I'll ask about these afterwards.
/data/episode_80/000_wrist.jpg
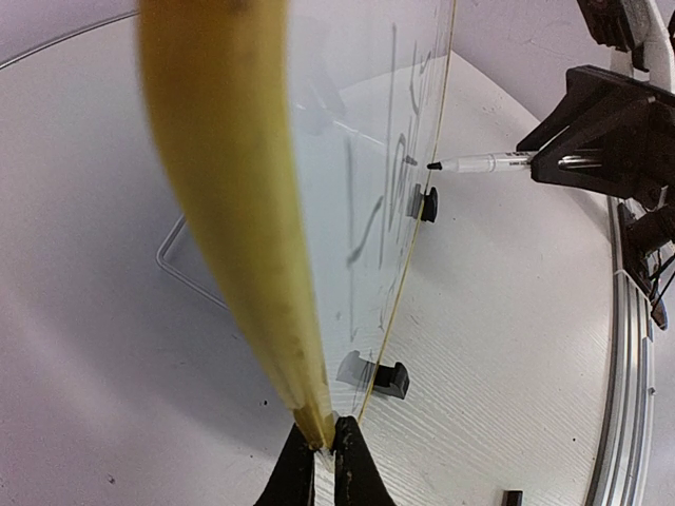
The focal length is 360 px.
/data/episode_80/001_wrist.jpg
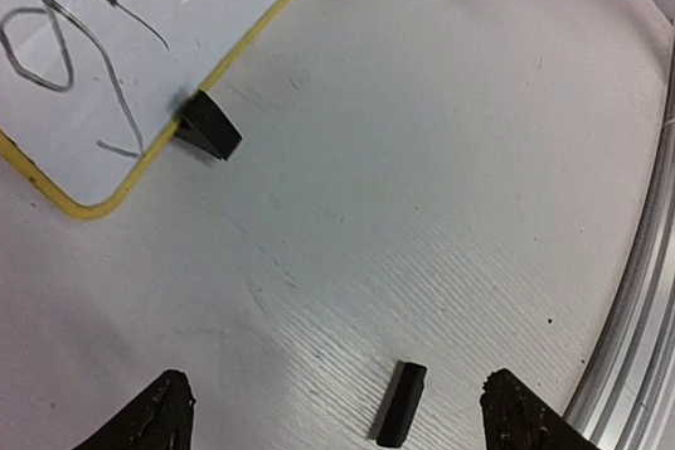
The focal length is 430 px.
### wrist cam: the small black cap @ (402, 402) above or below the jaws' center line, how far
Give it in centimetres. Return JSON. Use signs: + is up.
{"up_cm": -8.4}

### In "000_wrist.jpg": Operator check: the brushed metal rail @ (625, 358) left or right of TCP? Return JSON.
{"estimate": "right"}

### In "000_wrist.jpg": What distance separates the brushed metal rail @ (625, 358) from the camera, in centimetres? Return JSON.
{"estimate_cm": 31.2}

